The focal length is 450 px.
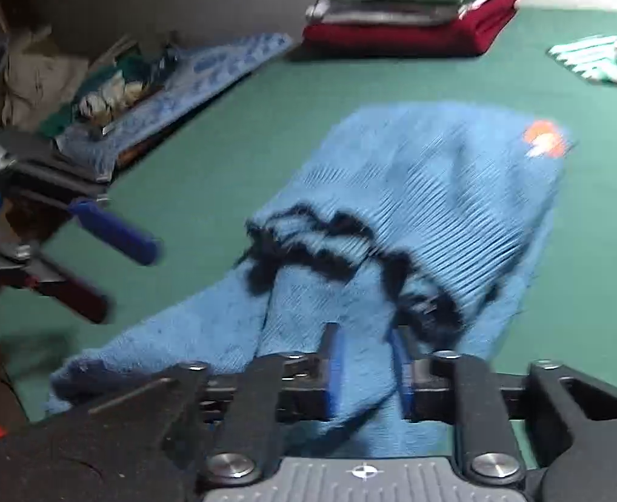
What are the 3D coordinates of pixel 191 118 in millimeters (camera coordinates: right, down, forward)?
(-202, -220, 723)

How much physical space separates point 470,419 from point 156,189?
483 millimetres

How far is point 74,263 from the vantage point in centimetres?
44.0

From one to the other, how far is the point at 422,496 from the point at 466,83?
468mm

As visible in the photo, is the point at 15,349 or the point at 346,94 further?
the point at 346,94

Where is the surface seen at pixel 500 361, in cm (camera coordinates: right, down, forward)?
(9.9, 5.9, 21.5)

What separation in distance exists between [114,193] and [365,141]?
1.164ft

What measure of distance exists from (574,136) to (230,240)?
11.91 inches

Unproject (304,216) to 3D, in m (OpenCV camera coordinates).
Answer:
(-0.003, -0.021, 0.278)

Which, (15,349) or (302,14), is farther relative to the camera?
(302,14)

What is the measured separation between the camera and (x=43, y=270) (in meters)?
0.176

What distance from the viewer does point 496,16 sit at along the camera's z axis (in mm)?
483

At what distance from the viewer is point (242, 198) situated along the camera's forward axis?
1.356 ft

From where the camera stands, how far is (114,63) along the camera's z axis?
3.513ft

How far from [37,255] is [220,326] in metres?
0.122

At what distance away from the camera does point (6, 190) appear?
0.206m

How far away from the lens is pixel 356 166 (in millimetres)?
305

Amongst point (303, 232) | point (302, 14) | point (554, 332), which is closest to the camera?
point (554, 332)

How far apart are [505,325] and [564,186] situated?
13.3cm

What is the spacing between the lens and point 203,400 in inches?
3.38

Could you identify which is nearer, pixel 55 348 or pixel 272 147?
pixel 55 348

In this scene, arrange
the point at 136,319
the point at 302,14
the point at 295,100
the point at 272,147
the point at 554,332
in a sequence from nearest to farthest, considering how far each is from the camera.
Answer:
1. the point at 554,332
2. the point at 136,319
3. the point at 272,147
4. the point at 295,100
5. the point at 302,14

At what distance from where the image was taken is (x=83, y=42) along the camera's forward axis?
142.9 cm
